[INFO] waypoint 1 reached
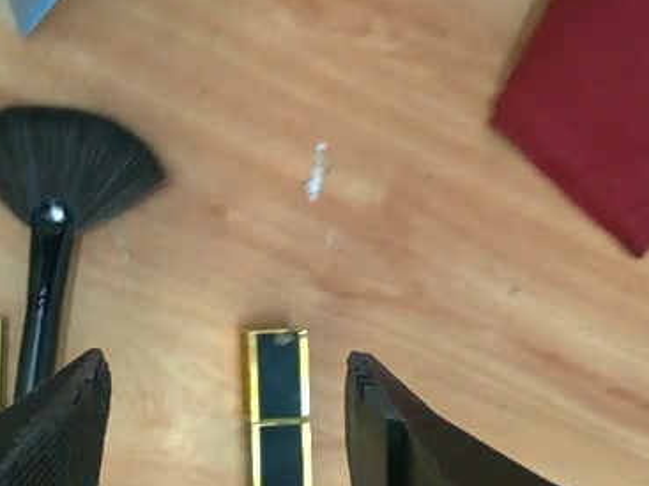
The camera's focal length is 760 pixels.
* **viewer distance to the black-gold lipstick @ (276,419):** 29.9 centimeters
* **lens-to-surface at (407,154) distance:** 34.5 centimeters
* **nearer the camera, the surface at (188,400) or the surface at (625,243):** the surface at (188,400)
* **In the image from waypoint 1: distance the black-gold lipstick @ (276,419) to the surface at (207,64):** 14.9 centimeters
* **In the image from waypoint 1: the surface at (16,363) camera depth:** 29.0 centimeters
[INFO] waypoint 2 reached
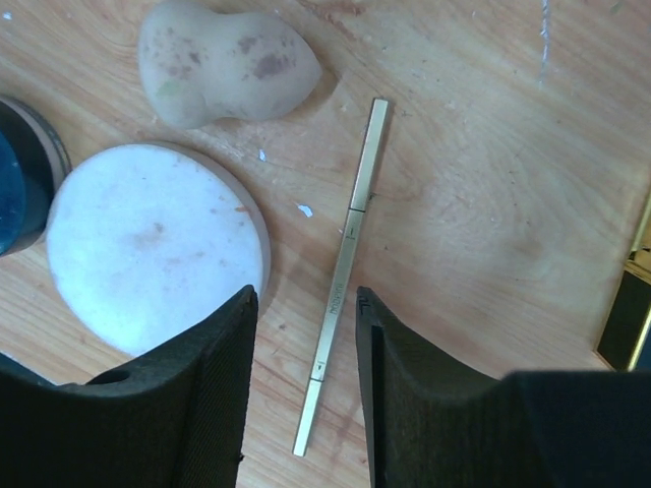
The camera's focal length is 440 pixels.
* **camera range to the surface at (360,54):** 15.2 centimeters
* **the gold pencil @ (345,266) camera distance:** 17.1 centimeters
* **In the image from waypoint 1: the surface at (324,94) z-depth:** 33.5 centimeters
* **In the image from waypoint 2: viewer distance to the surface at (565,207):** 15.8 centimeters
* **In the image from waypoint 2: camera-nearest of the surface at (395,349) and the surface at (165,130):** the surface at (395,349)
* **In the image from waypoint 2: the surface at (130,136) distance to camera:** 16.9 centimeters
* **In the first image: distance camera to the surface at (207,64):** 32.0 centimeters
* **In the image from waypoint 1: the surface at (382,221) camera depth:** 34.0 centimeters
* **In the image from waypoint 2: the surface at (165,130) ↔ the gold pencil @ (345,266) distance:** 8.6 centimeters
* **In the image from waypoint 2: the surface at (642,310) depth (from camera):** 14.6 centimeters
